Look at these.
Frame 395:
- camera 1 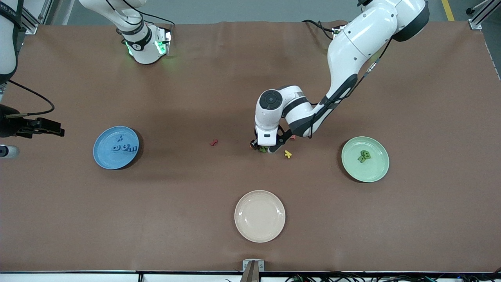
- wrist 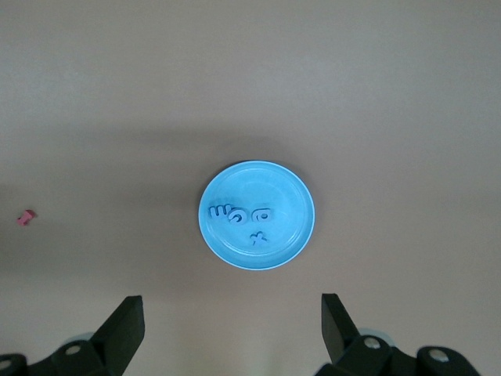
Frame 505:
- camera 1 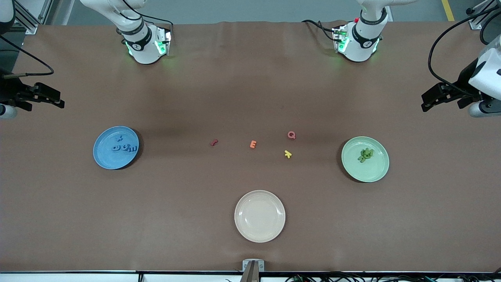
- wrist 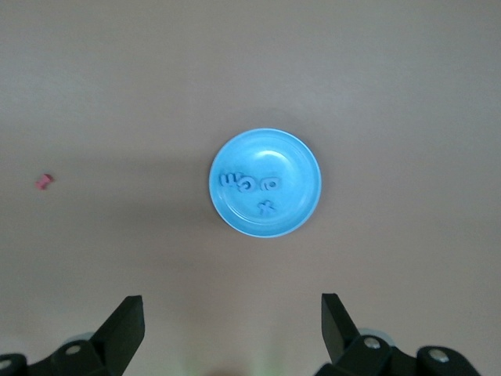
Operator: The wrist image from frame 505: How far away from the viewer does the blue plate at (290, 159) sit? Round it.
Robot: 55 cm
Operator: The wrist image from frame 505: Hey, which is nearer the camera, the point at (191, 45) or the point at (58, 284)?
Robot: the point at (191, 45)
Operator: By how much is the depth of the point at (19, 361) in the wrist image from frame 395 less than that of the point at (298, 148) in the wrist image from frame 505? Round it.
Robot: 44 cm
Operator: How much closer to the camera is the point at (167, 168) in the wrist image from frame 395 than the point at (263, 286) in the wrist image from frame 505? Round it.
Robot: 8 cm
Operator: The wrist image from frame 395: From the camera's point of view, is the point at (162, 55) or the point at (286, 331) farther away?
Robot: the point at (286, 331)
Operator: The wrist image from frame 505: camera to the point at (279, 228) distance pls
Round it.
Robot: 56 cm
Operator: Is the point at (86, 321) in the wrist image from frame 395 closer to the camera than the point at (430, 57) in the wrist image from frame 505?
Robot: no
